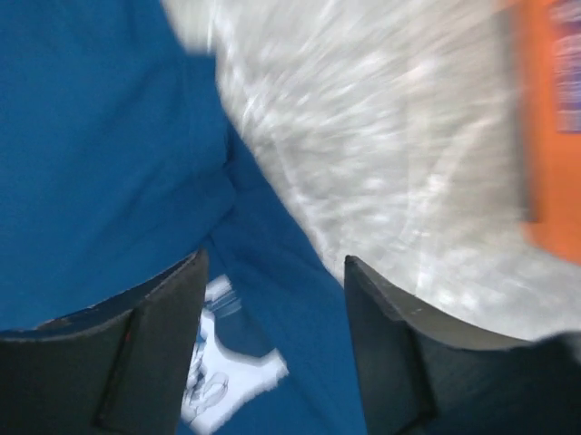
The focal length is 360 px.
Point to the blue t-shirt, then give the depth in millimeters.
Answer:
(109, 136), 249 millimeters

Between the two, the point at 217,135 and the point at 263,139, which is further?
the point at 263,139

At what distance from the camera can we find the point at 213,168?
0.27m

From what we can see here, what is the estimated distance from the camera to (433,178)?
14.45 inches

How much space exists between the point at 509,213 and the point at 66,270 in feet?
1.47

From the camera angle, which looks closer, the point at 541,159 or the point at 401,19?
the point at 401,19

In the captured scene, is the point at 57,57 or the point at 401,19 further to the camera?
the point at 401,19

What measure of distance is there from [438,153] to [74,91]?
1.073ft

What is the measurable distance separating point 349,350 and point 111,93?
0.977 ft

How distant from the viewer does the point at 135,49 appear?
0.25m

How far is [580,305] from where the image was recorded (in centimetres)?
47.2

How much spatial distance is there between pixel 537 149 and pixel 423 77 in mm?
144

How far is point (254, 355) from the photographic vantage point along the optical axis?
304mm

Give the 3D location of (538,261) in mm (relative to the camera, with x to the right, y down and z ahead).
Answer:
(310, 52, 436)

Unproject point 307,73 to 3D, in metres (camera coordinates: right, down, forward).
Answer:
(0.016, -0.128, 0.309)

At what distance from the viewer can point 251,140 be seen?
0.29 metres

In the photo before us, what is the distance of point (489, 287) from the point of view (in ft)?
1.34

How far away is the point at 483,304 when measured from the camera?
15.99 inches
